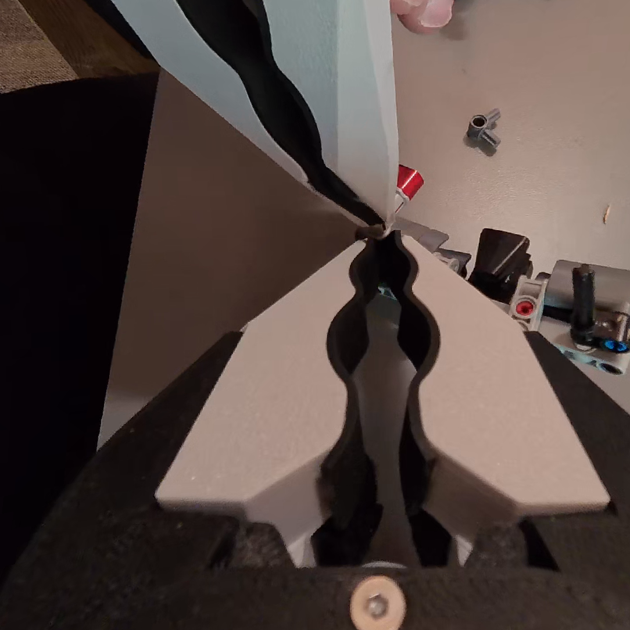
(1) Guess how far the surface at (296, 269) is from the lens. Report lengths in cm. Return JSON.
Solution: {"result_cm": 17.9}
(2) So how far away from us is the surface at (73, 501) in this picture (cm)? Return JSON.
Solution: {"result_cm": 7.1}
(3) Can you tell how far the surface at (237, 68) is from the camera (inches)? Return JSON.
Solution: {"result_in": 4.0}
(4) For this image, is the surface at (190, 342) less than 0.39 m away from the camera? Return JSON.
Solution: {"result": true}
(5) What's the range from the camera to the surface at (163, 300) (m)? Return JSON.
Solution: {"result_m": 0.184}
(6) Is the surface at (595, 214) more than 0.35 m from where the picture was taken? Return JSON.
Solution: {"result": false}
